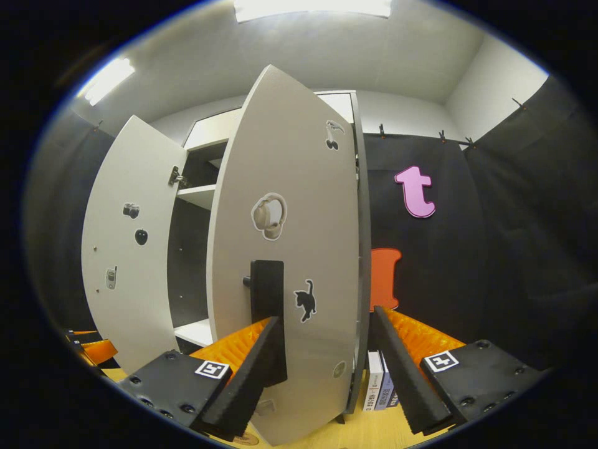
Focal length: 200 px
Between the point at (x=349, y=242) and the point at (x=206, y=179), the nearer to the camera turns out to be the point at (x=349, y=242).
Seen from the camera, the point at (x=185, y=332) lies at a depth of 445 mm.
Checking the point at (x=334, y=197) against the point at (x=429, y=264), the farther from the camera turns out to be the point at (x=429, y=264).
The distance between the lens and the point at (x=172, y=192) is 473 mm.
